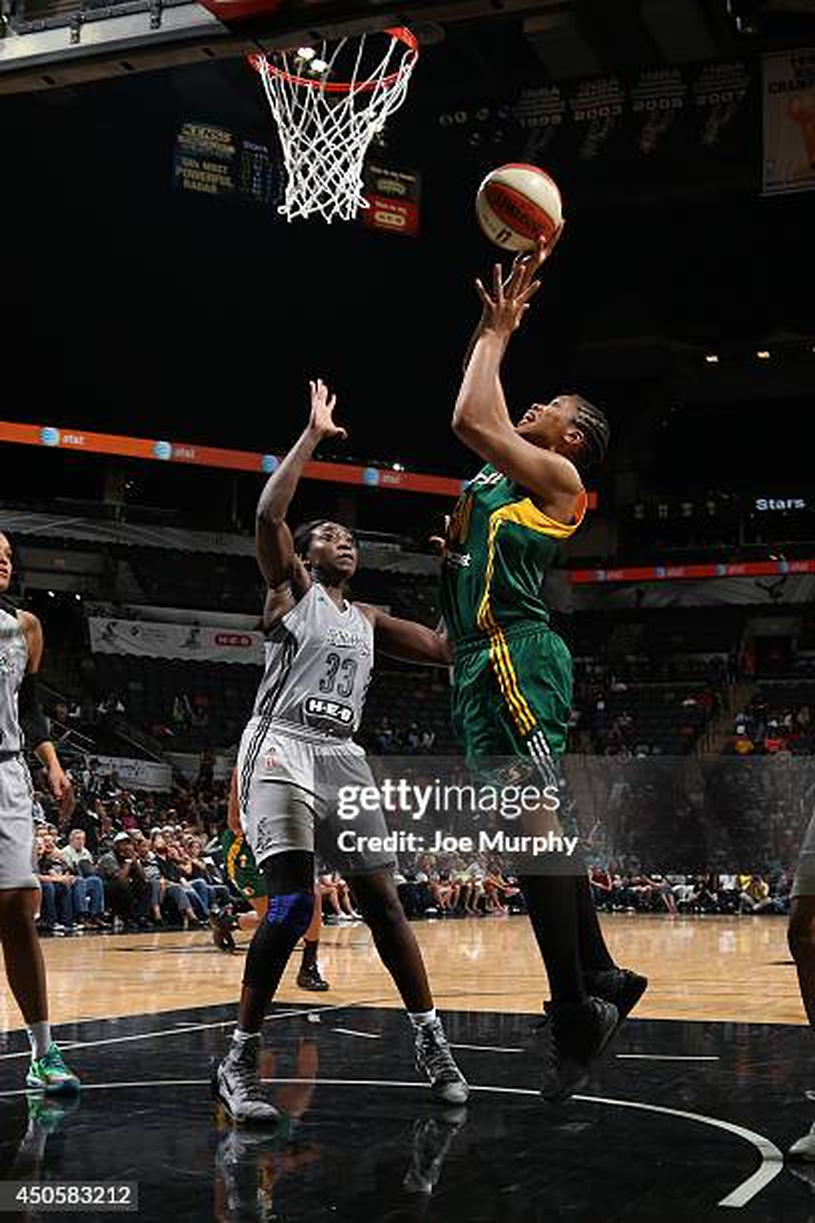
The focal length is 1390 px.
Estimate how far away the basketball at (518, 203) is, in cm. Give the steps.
Opposite edges: (518, 163), (518, 254)
Physical size ~ 28.4 cm
Apparent size = 254 - 163 = 91 px
Depth = focal length * physical size / apparent size = 1390 * 28.4 / 91 = 433.8 cm
